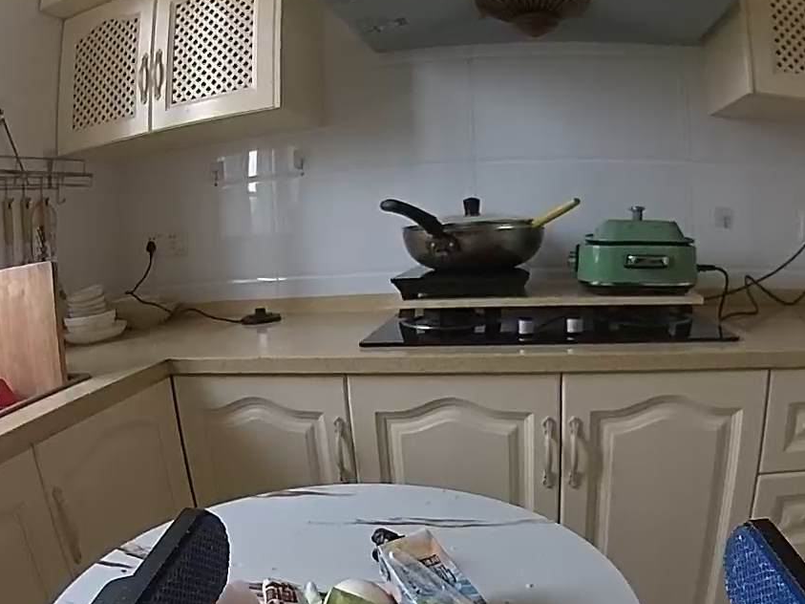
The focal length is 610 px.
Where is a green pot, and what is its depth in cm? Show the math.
Pixel: (638, 253)
Edges: (576, 247), (694, 249)
Size in the image = √((694 - 576)² + (249 - 247)²) = 118 px
Real size ≈ 23.0 cm
Depth = focal length · real size / size in the image = 610 · 23.0 / 118 = 118.9 cm
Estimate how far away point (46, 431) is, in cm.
77.5
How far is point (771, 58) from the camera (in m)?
1.120
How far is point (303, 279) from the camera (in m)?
1.614
